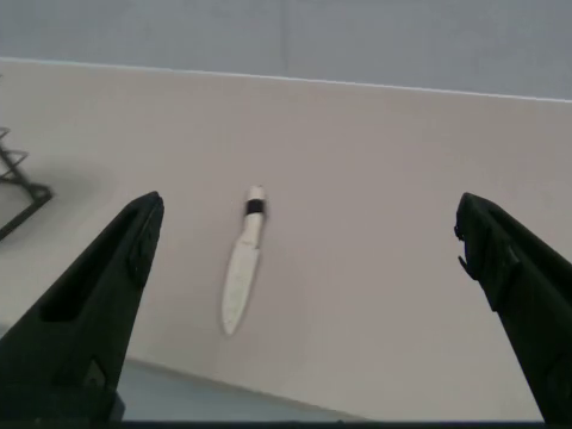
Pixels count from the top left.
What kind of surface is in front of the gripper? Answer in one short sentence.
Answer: It is a plain, pale, flat surface that looks like a tabletop.
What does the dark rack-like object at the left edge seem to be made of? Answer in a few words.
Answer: Dark metal or plastic, hard to tell
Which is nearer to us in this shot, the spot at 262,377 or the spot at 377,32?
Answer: The spot at 262,377.
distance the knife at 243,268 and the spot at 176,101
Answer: 0.380m.
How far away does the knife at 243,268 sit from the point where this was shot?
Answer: 0.407m.
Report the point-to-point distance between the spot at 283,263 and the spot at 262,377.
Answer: 0.121m.
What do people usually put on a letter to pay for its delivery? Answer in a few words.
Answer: A postage stamp
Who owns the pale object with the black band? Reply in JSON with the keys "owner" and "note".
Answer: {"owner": null, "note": "The photo can't show who owns it."}
